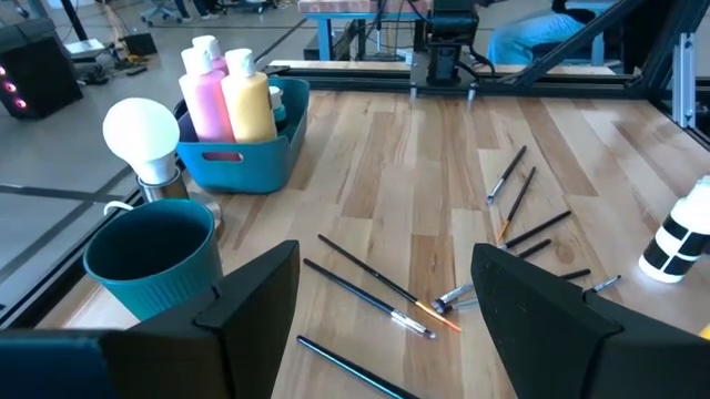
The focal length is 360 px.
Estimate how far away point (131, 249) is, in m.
0.266
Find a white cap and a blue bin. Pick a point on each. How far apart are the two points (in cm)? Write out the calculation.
White cap: pixel (240, 57), depth: about 36.9 cm
Blue bin: pixel (255, 175), depth: about 42.5 cm
Gap across the image: about 11.9 cm
Depth gap = 42.5 - 36.9 = 5.6 cm
Straight-line distance = sqrt(gap across the image^2 + depth gap^2) = sqrt(11.9^2 + 5.6^2) = 13.2 cm
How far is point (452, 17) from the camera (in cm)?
59.9
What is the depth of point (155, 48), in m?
3.961
